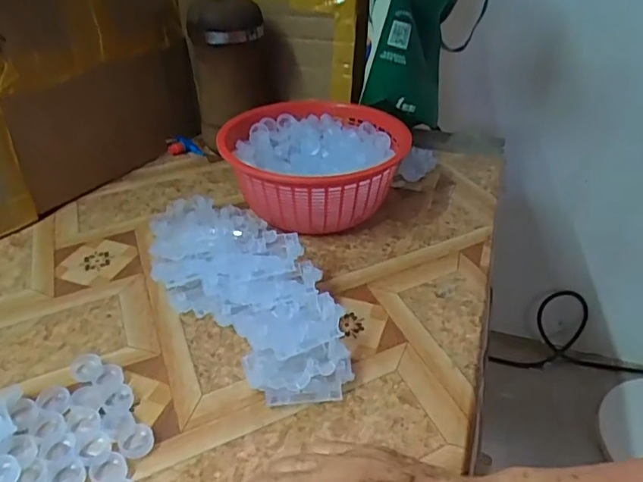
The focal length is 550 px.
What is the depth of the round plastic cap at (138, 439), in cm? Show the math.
Edges: (150, 428), (125, 457)
Real size: about 2.4 cm
Size in the image = sqrt((150 - 125)^2 + (457 - 428)^2) = 38 px
Distance = focal length * real size / size in the image = 550 * 2.4 / 38 = 34.7 cm
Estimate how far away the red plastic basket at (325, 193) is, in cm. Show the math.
Edges: (216, 145), (411, 145)
Real size: about 20.5 cm
Size in the image = 411 - 216 = 195 px
Distance = focal length * real size / size in the image = 550 * 20.5 / 195 = 57.8 cm
